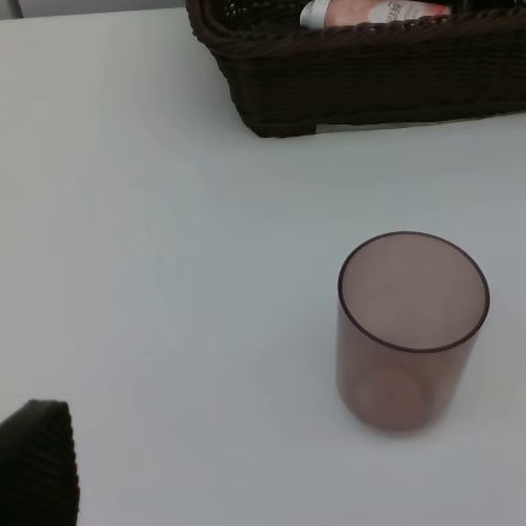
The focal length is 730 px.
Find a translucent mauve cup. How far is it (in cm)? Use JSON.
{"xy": [412, 290], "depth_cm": 38.2}
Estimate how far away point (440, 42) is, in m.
0.471
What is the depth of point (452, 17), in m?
0.461
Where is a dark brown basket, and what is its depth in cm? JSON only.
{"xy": [472, 63], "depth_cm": 49.3}
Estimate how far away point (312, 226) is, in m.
0.484
